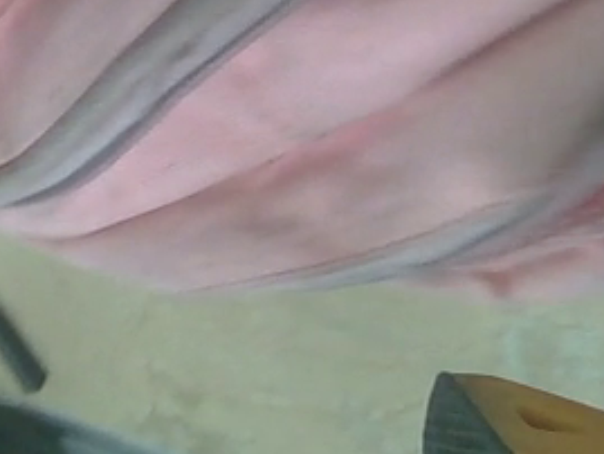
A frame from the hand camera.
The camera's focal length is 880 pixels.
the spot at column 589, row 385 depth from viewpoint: 0.241 meters
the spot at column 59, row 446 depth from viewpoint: 0.455 meters
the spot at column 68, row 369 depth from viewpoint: 0.401 meters
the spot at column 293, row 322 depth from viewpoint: 0.290 meters
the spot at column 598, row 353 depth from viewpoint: 0.233 meters
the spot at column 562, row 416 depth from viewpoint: 0.088 meters
